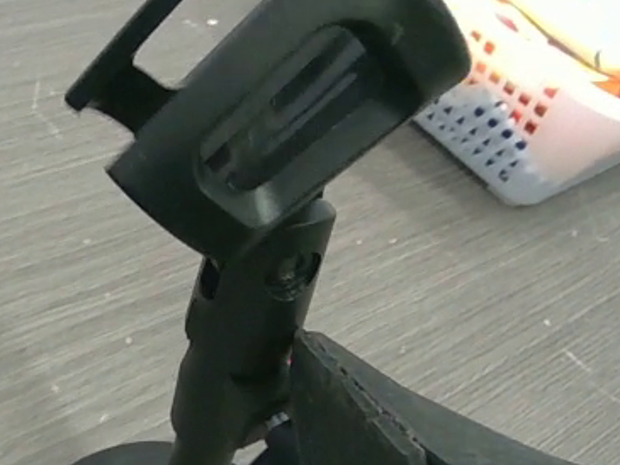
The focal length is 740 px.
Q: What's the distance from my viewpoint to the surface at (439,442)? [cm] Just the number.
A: 9.3
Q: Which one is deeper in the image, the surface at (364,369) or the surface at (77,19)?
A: surface at (77,19)
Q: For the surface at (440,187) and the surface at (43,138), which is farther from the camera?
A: surface at (440,187)
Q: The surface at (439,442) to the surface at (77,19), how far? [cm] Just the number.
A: 46.9
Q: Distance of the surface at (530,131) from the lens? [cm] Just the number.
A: 44.1
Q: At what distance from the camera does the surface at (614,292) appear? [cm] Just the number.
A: 46.2
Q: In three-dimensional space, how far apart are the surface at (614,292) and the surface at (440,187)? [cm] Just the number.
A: 11.2
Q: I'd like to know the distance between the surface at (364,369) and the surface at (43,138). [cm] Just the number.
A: 32.9
